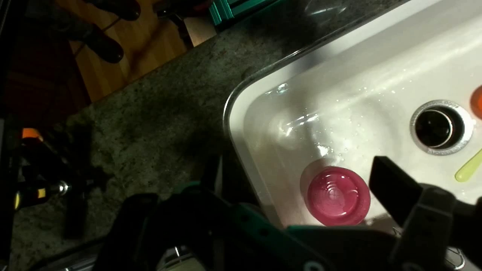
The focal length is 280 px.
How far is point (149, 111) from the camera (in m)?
0.447
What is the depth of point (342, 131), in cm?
59.4
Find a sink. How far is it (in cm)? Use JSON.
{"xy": [380, 122], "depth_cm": 58.2}
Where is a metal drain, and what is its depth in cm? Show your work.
Location: (462, 132)
Edges: (441, 99), (441, 155)
Size in the image = 155 - 99 = 56 px
Physical size: about 11.3 cm
Depth = focal length * physical size / size in the image = 280 * 11.3 / 56 = 56.5 cm
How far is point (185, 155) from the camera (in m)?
0.431
